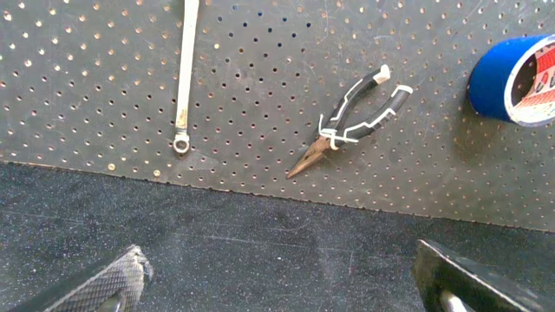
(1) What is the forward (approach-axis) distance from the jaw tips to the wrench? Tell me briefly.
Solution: Looks like 22.2 centimeters.
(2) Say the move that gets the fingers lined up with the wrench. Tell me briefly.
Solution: 10.5 centimeters left and 1.7 centimeters up should do it.
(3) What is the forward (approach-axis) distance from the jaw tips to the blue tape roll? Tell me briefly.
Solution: Looks like 22.8 centimeters.
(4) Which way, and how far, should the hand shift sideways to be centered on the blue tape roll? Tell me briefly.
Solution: 22.6 centimeters right, approximately.
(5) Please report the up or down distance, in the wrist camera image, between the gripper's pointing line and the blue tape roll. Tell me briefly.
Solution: I'd say 2.0 centimeters up.
